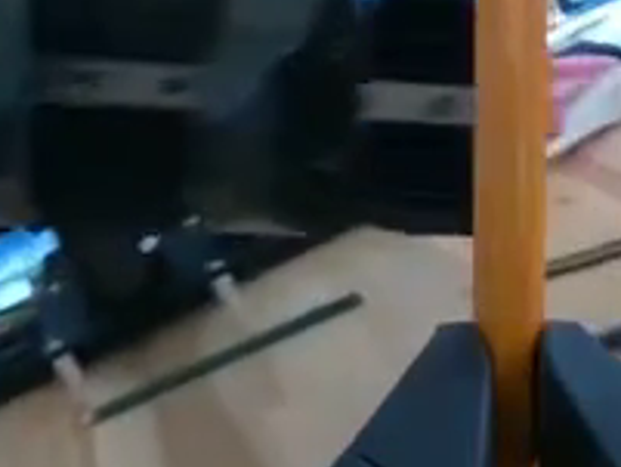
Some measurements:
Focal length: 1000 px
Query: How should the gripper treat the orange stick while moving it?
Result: Keep a steady, gentle grip and avoid knocking its ends against anything.
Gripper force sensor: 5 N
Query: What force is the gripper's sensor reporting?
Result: 5 N
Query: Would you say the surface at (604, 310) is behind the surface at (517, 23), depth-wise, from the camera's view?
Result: yep
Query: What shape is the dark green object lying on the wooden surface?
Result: It is long, thin and straight, like a rod.
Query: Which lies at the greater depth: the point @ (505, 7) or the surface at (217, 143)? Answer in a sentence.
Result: Checking the point @ (505, 7) against the surface at (217, 143), the farther from the camera turns out to be the surface at (217, 143).
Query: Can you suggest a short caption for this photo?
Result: A blurry wrist-camera view above a wooden surface
